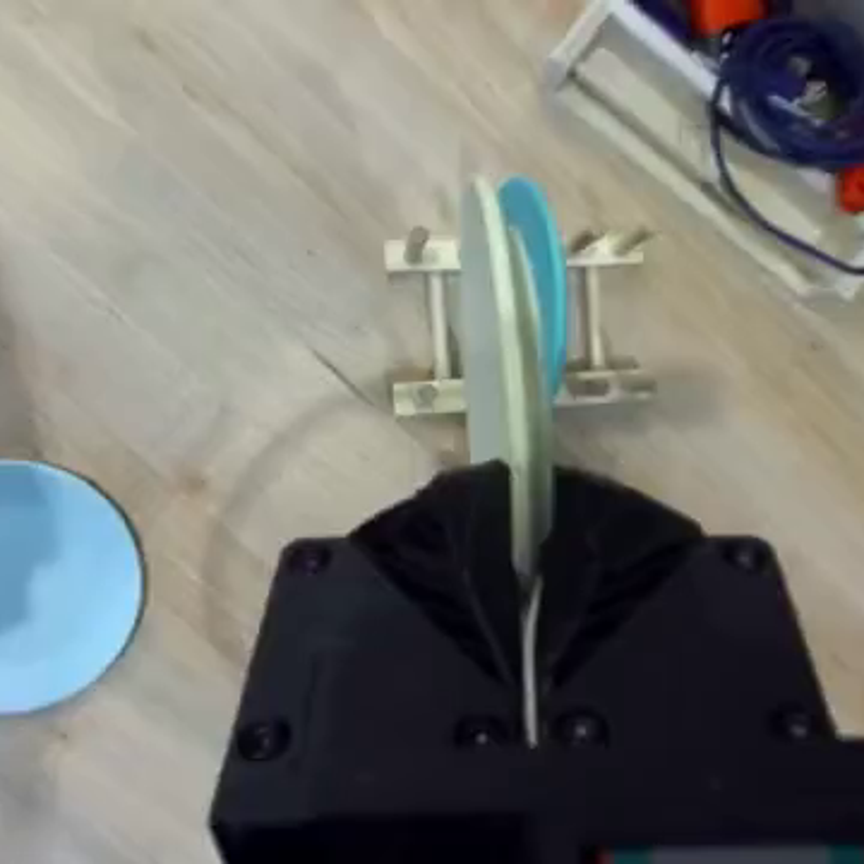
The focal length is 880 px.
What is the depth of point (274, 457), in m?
0.42
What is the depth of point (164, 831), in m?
0.42
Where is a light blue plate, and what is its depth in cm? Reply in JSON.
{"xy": [6, 555], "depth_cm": 39.7}
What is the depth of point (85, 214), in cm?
40.4
